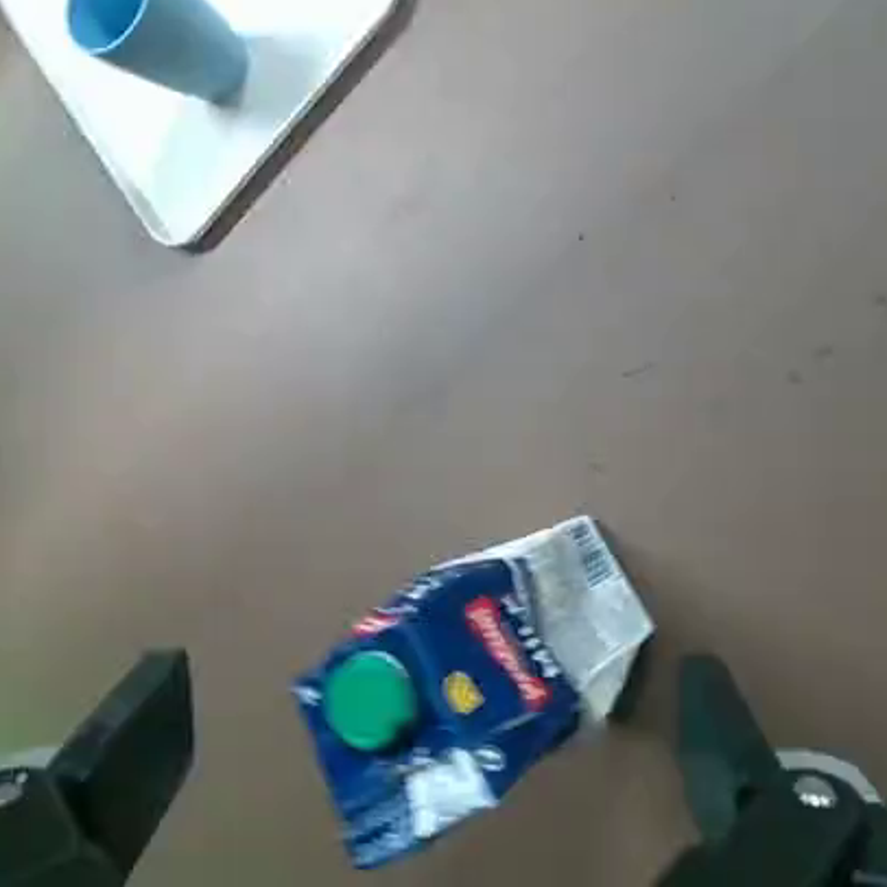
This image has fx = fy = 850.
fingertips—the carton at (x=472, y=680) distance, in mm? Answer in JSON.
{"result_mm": 157}

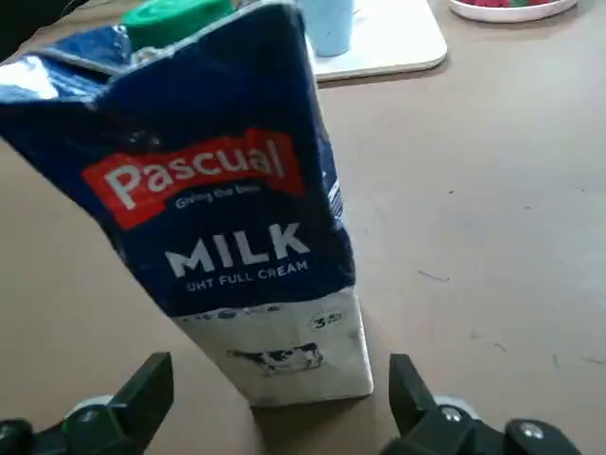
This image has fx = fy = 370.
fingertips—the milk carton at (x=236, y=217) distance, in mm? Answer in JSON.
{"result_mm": 79}

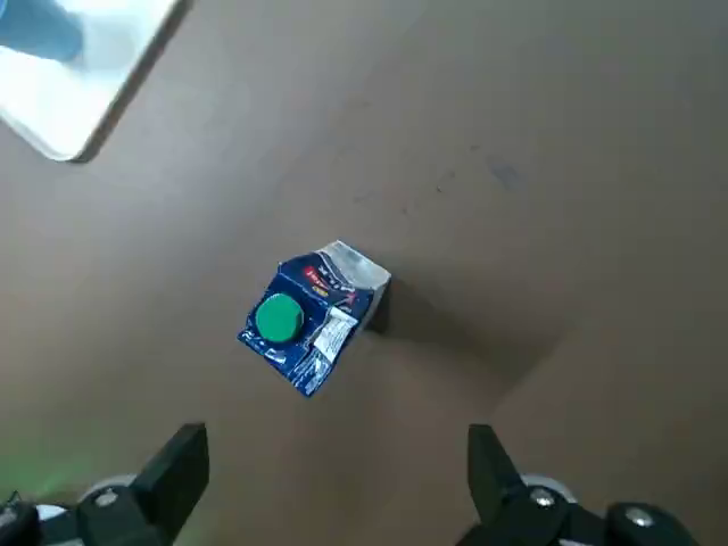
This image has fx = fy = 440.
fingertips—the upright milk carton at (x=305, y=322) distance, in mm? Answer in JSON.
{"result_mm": 161}

